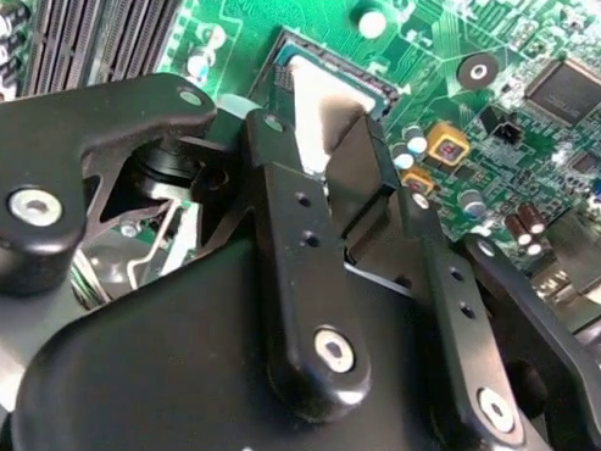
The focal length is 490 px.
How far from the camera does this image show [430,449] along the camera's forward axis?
0.072 m

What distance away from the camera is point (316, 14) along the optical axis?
137mm

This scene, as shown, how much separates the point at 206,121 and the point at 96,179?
0.029 meters

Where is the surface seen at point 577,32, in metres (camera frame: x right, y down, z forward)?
(0.079, -0.056, 0.138)

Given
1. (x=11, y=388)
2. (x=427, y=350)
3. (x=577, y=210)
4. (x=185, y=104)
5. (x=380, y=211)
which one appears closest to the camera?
(x=11, y=388)

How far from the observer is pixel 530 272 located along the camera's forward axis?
0.203 metres

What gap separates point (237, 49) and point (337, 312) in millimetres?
100

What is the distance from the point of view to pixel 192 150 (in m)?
0.112

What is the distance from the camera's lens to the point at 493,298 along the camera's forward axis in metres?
0.118

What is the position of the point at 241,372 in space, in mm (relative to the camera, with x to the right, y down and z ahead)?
(-8, 20, 66)

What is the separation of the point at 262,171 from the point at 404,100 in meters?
0.077

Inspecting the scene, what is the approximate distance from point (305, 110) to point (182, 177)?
0.171ft

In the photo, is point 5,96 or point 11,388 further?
point 5,96

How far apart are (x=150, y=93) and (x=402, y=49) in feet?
0.257

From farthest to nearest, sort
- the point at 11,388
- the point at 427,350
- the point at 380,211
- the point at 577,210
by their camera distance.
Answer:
1. the point at 577,210
2. the point at 380,211
3. the point at 427,350
4. the point at 11,388

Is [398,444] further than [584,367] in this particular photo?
No

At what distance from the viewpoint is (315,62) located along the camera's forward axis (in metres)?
0.143

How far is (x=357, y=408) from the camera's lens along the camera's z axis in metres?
0.070

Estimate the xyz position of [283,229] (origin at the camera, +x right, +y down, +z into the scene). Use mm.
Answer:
(-3, 1, 84)

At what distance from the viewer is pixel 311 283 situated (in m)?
0.077

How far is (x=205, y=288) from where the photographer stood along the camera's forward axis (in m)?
0.075

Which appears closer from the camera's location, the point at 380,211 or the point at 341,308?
the point at 341,308

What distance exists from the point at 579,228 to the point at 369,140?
0.294 feet
